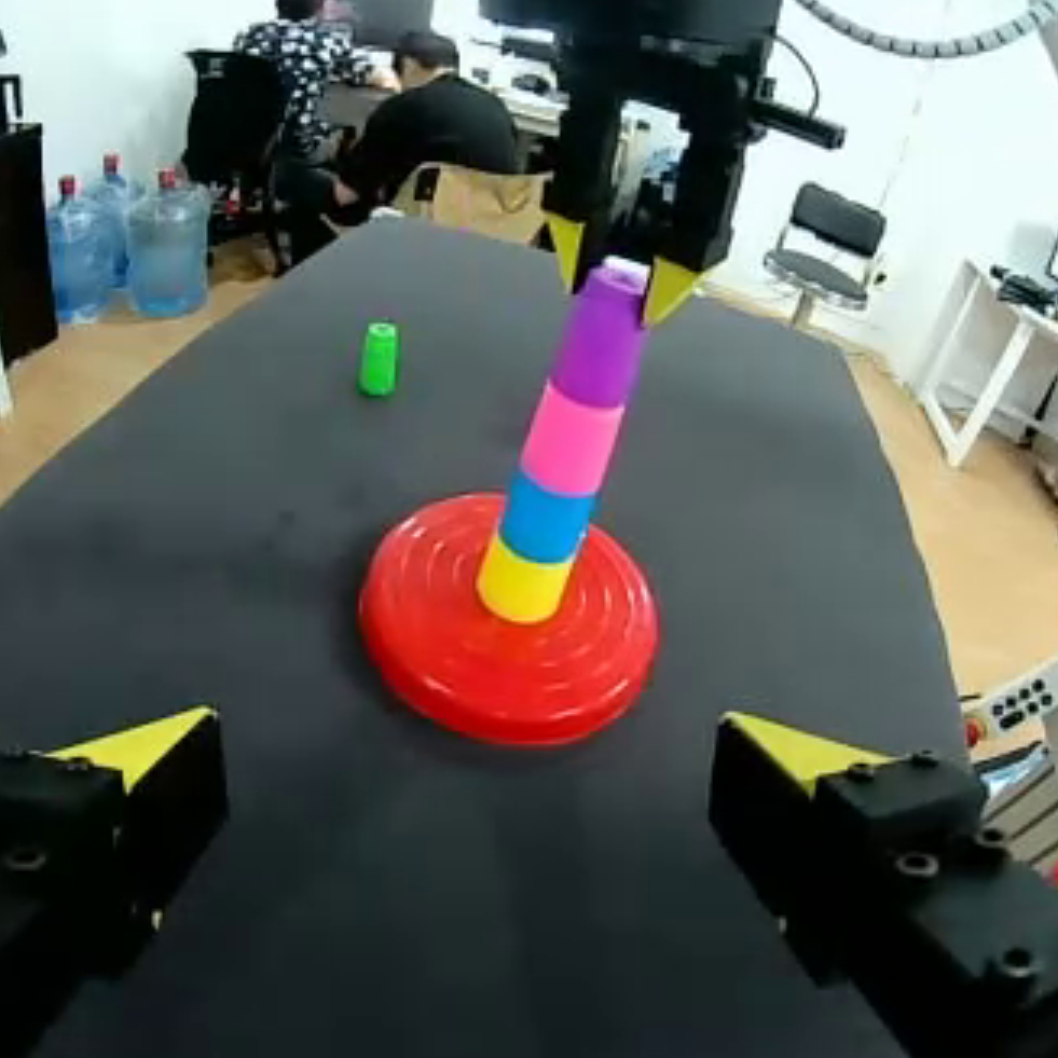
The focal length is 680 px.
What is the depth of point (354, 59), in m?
2.067
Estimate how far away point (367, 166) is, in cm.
166.3
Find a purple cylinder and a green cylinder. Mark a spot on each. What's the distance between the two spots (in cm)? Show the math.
Purple cylinder: pixel (603, 338), depth ≈ 27.4 cm
Green cylinder: pixel (380, 344), depth ≈ 53.5 cm
Offset in the image plane ≈ 13.4 cm
Depth offset = 53.5 − 27.4 = 26.1 cm
Total distance = √(offset in the image plane² + depth offset²) = √(13.4² + 26.1²) = 29.3 cm
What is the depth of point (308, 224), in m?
1.944
